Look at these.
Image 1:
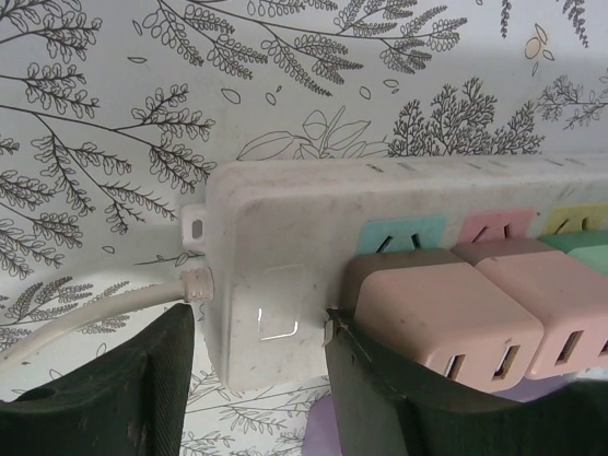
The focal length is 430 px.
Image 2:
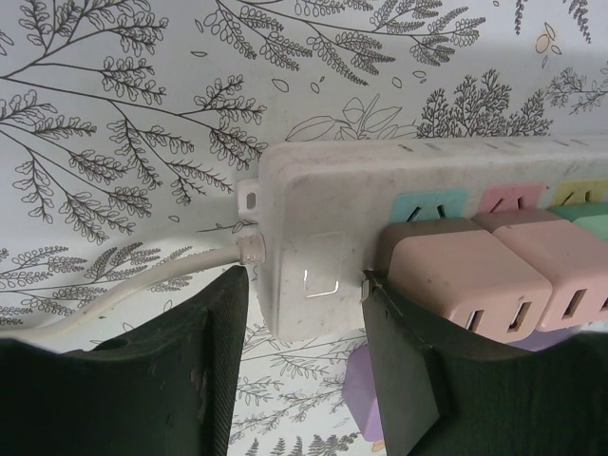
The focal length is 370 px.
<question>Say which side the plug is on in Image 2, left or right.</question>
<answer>right</answer>
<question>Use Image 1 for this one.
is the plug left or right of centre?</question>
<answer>right</answer>
